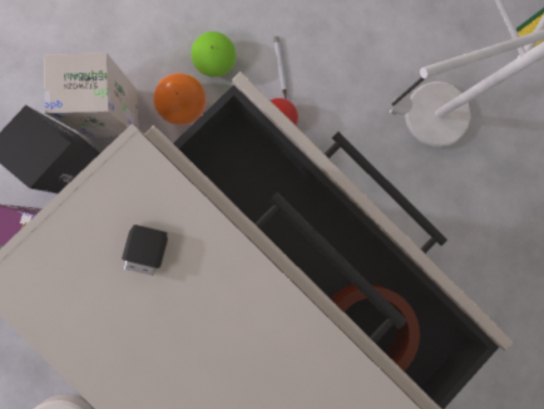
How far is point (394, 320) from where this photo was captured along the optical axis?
50.4cm

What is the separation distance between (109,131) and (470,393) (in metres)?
0.691

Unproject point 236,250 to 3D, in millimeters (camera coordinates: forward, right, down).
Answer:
(460, -29, 37)

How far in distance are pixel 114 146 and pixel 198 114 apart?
403mm

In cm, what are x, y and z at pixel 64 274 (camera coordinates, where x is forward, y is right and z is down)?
(45.4, -16.3, 5.5)

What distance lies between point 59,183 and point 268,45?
38.7cm

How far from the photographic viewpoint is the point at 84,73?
0.704 metres

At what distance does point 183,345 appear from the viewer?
0.455 metres

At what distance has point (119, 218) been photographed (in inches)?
18.00

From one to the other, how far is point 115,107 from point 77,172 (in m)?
0.111

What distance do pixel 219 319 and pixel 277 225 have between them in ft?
0.629

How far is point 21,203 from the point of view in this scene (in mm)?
881

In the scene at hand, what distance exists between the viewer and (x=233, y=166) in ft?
2.067

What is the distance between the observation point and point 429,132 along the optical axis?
896 millimetres

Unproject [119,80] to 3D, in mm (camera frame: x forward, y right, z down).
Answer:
(771, -206, -168)

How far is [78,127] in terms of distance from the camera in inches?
31.43

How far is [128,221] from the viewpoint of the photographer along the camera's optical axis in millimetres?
457
